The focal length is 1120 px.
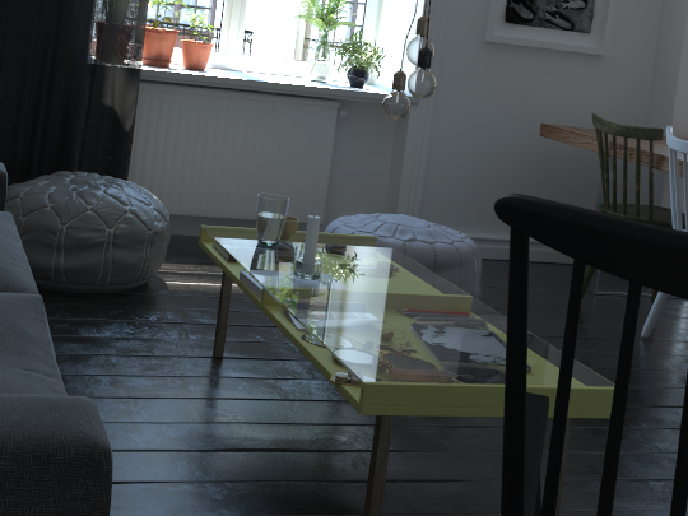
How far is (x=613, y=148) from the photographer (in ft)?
15.7

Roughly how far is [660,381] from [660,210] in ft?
3.78

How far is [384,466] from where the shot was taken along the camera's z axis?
2.47 meters

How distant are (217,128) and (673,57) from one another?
235cm

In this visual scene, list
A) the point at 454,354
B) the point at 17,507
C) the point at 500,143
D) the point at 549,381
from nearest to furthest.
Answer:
the point at 17,507
the point at 500,143
the point at 549,381
the point at 454,354

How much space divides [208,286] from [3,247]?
149 cm

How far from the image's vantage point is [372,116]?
5479 millimetres

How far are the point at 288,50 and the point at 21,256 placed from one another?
285 cm

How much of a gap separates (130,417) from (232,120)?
2.32m

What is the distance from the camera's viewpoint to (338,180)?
5.50 metres

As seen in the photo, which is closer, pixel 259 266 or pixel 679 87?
pixel 679 87

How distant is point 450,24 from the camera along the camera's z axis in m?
5.38

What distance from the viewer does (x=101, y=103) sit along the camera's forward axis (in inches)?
188

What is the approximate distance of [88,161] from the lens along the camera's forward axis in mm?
4811

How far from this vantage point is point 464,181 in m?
5.62

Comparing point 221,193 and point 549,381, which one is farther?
point 549,381

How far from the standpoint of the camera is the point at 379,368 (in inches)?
345

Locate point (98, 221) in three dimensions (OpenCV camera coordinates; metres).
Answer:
(-0.88, -0.13, 4.02)

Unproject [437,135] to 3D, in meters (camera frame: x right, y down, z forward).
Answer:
(0.46, -0.59, 5.50)

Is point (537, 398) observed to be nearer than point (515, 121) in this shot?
Yes

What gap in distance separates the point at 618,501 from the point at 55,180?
7.60 ft

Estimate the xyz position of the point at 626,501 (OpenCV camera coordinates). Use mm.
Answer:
(699, 591, 3045)

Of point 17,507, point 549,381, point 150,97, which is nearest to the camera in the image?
point 17,507
